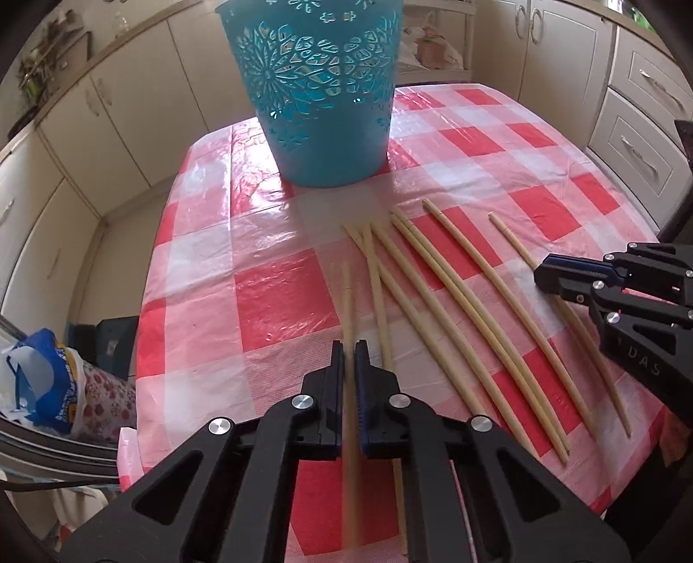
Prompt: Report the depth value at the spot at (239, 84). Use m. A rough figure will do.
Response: About 0.72 metres.

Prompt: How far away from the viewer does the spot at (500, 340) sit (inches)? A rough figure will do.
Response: About 5 inches.

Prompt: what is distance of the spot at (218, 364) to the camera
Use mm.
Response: About 130 millimetres.

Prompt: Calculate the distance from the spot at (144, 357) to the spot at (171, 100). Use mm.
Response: About 1030 millimetres.

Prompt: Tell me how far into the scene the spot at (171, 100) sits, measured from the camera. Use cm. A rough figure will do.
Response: About 66 centimetres.

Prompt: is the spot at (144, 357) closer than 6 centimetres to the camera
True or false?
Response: False.

